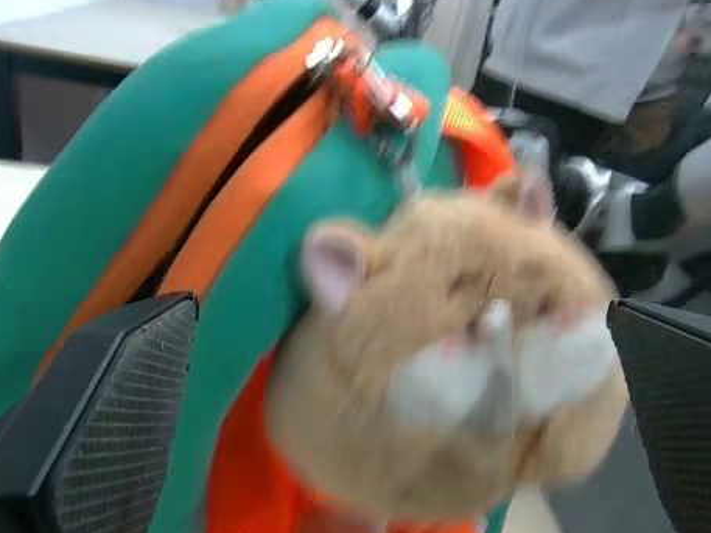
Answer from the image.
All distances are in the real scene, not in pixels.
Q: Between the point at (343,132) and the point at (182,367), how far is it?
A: 3 in
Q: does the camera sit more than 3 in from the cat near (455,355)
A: yes
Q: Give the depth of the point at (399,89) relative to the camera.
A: 6 in
